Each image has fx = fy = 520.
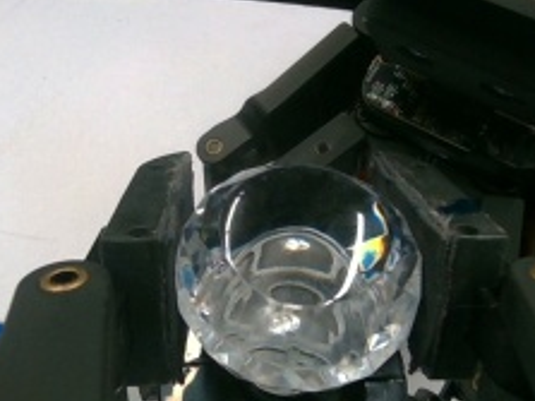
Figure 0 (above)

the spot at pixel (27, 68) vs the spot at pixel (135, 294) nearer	the spot at pixel (135, 294)
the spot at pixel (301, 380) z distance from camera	0.08 m
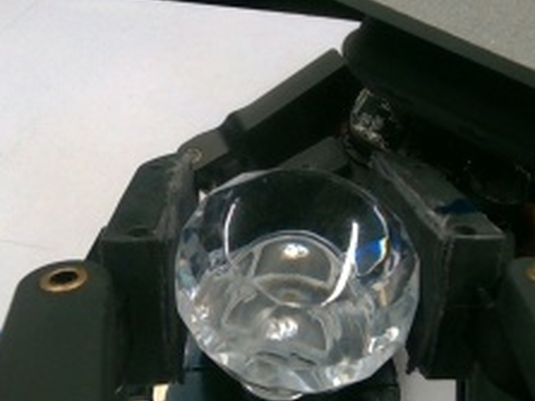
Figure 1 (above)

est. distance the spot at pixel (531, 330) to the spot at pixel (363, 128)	0.08 m
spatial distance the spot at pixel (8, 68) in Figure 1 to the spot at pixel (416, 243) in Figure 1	0.36 m
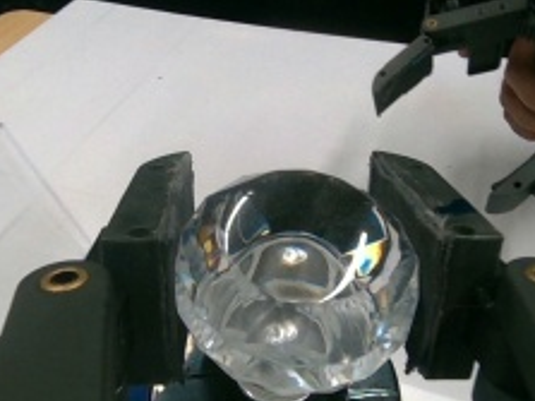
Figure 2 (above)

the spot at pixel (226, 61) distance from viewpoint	0.48 m
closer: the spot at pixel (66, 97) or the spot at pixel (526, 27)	the spot at pixel (526, 27)
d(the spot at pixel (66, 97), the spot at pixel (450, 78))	0.33 m
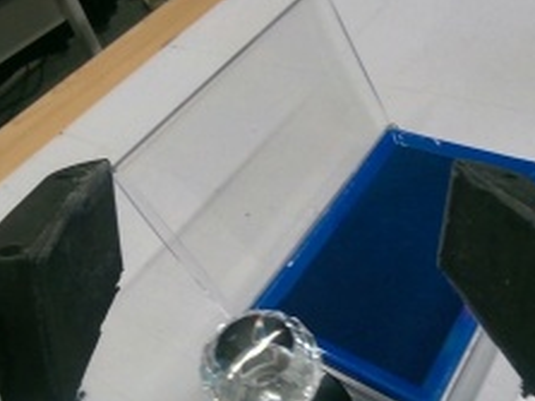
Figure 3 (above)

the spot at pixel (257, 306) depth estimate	0.22 m
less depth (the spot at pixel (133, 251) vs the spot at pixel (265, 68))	the spot at pixel (265, 68)
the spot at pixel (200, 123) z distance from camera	0.21 m
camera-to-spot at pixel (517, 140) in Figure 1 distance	0.10 m
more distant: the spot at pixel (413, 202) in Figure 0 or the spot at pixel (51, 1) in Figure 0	the spot at pixel (51, 1) in Figure 0
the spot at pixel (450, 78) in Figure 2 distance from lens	0.46 m
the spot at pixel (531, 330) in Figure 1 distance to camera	0.07 m
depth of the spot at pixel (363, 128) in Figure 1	0.14 m
